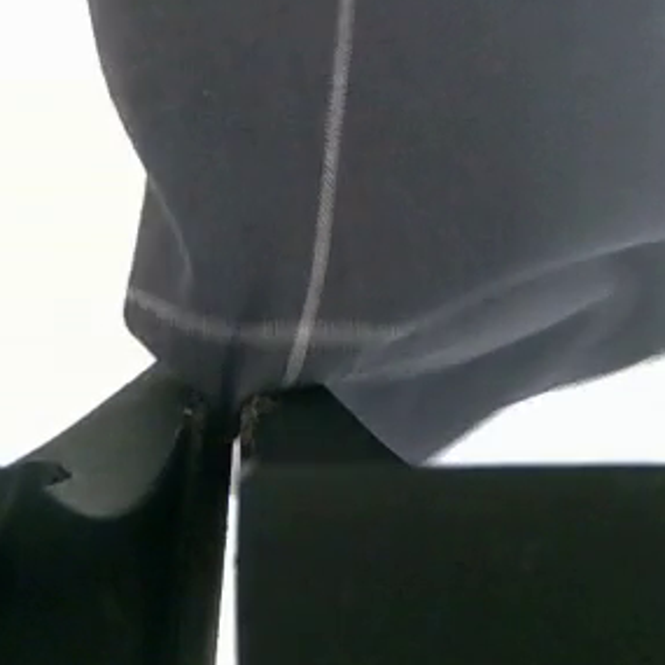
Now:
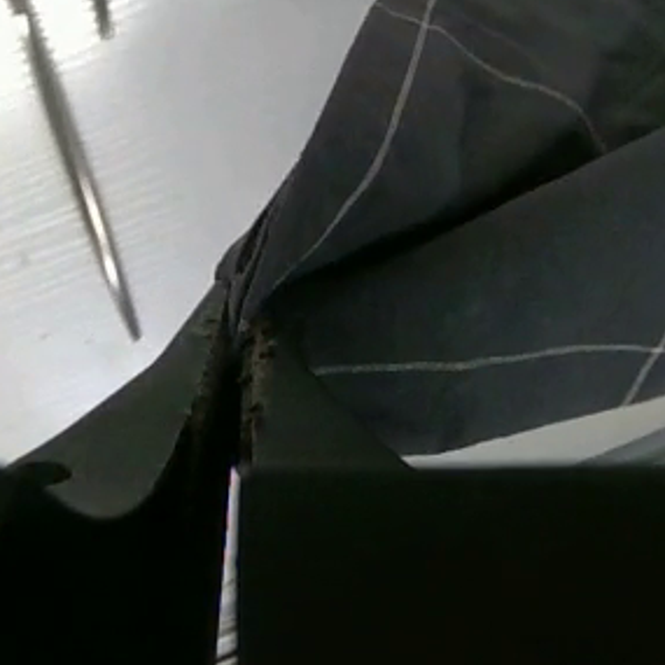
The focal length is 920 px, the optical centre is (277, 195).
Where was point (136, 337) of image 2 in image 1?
out of view
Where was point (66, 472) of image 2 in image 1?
on the gripper
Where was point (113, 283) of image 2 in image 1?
out of view
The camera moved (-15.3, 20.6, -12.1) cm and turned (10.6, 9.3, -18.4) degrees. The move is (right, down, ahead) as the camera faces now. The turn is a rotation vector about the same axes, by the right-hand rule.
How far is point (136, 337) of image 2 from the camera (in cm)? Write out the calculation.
Match in image 1: out of view, so can't triangulate
Estimated depth ≈ 41.7 cm
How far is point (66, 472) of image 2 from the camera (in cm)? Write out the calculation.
Match in image 1: it moves with the camera, so can't triangulate
Estimated depth ≈ 7.5 cm
